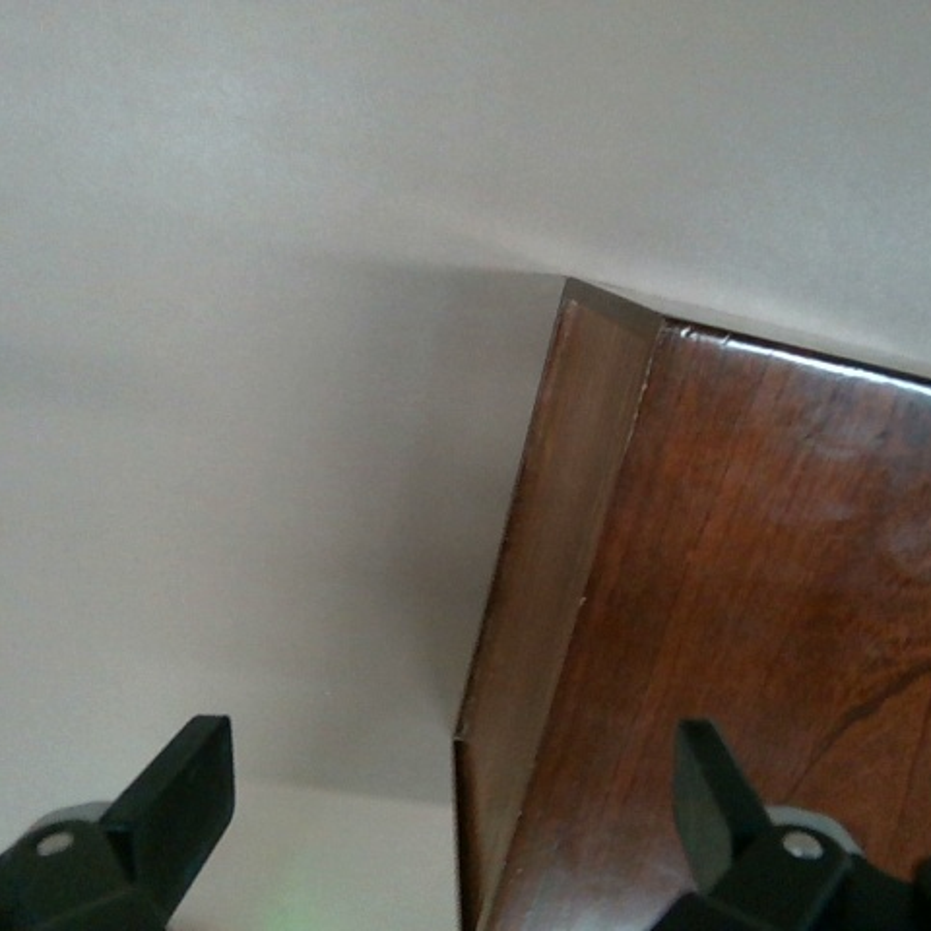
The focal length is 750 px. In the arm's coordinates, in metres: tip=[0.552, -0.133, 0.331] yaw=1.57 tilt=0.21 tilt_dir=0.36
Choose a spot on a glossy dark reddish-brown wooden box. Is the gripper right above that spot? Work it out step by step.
Glossy dark reddish-brown wooden box: at (805, 621)
Going straight down, the gripper lands at: (443, 424)
Error right in the picture ≈ 0.146 m
Error up in the picture ≈ -0.043 m
Picture right, in the arm's axes = (cos(yaw), sin(yaw)) = (cos(1.57), sin(1.57)) = (0.001, 1.000)
Picture up, in the arm's axes = (-sin(yaw), cos(yaw)) = (-1.000, 0.001)
Move = error right · picture right + error up · picture up = 0.146 · (0.001, 1.000) + (-0.043) · (-1.000, 0.001) = (0.043, 0.146) m
Goal = tip + move = (0.552, -0.133) + (0.043, 0.146) = (0.595, 0.013) m
Length of the move = √(0.043² + 0.146²) = 0.152 m
Lined up (within 0.02 m)? 0.152 ≥ 0.02, so no
